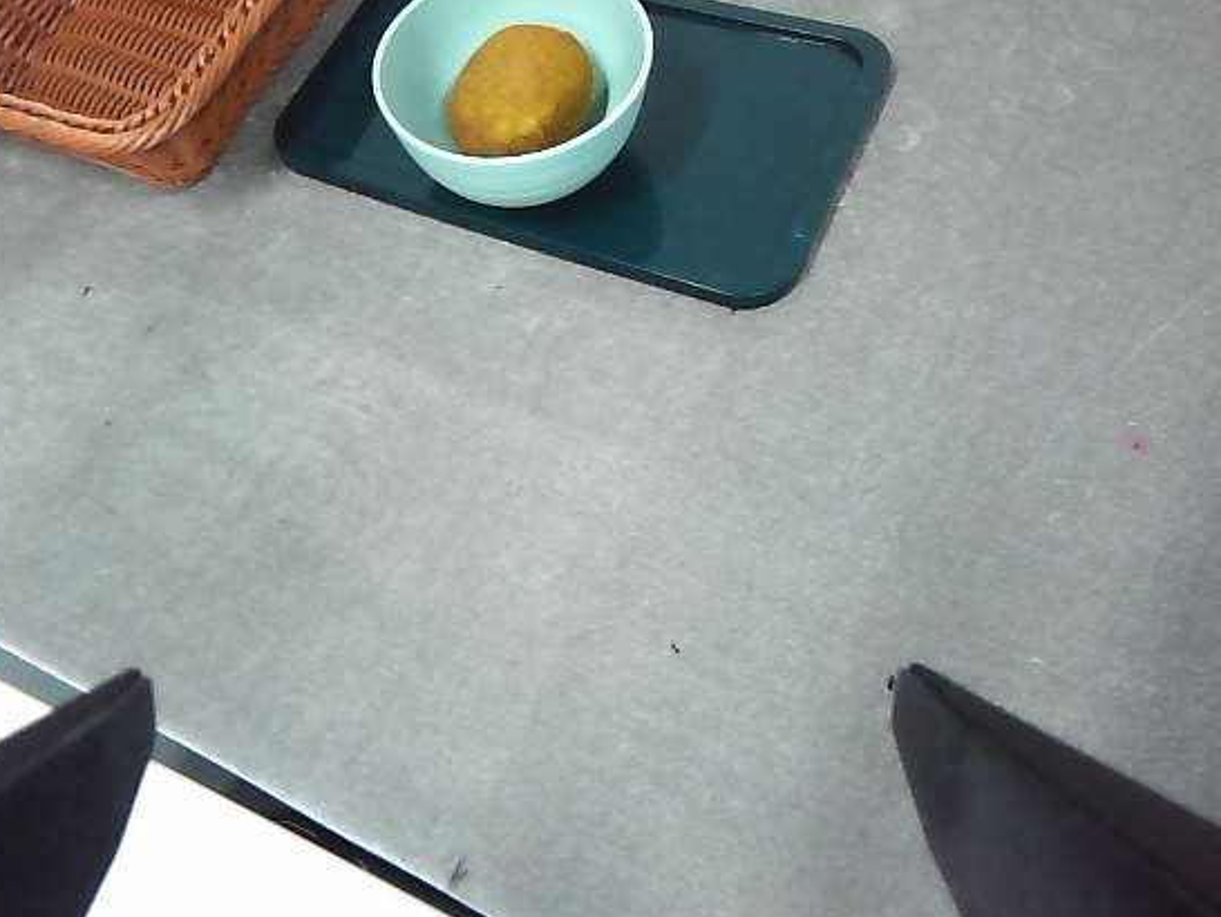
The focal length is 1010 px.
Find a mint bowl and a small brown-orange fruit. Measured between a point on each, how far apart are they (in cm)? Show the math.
Mint bowl: at (412, 124), depth ≈ 44.3 cm
Small brown-orange fruit: at (524, 90), depth ≈ 43.4 cm
Offset in the image plane ≈ 5.0 cm
Depth offset = 44.3 - 43.4 = 0.9 cm
Distance = √(offset in the image plane² + depth offset²) = √(5.0² + 0.9²) = 5.1 cm
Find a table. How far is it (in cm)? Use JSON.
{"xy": [464, 531], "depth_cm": 39.6}
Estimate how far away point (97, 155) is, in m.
0.450
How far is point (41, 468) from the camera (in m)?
0.434
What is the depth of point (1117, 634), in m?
0.347
